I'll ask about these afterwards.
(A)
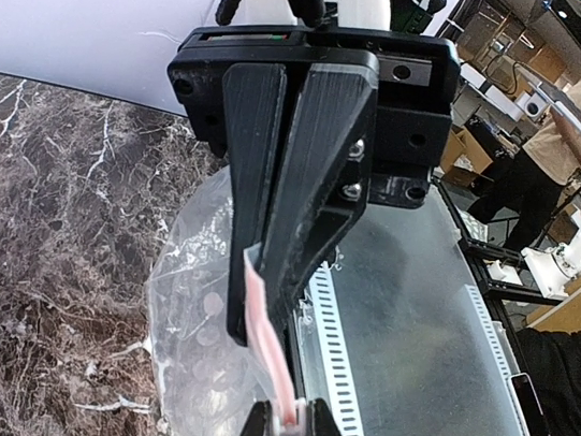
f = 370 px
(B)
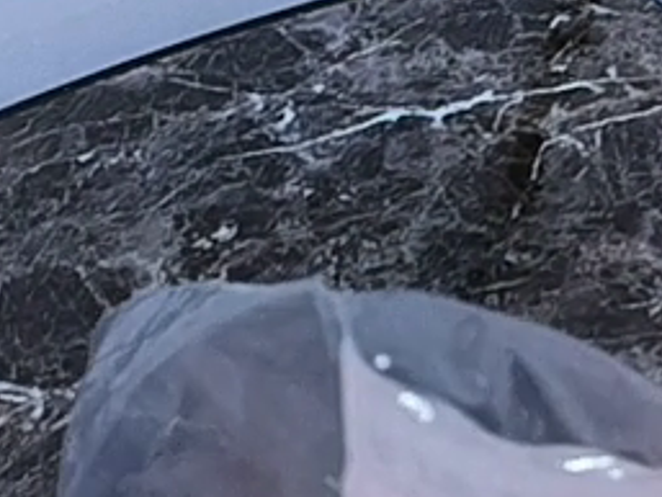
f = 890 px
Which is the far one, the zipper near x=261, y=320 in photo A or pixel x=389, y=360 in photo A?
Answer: pixel x=389, y=360 in photo A
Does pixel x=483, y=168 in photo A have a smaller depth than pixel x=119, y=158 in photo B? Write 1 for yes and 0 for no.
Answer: 0
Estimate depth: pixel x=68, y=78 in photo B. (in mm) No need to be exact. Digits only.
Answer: 606
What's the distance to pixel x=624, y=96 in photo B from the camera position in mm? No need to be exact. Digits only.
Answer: 613
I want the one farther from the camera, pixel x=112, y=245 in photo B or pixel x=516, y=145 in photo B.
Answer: pixel x=516, y=145 in photo B
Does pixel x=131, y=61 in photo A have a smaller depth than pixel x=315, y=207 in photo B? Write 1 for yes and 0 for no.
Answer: 0
